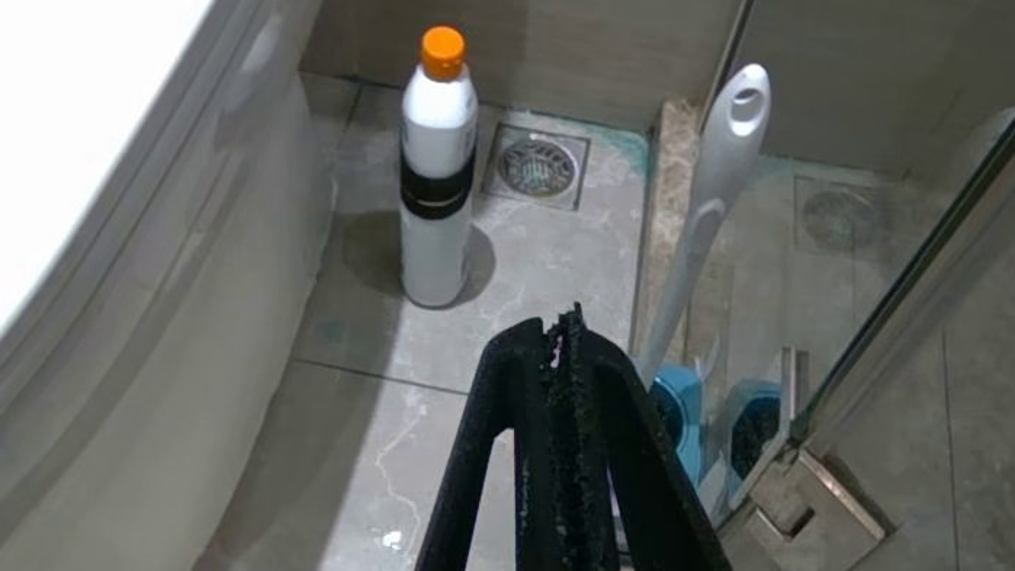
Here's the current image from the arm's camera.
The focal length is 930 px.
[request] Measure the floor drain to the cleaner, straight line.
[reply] ~25.1 cm
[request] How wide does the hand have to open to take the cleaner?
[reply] ~5.9 cm
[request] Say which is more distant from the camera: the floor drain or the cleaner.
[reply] the floor drain
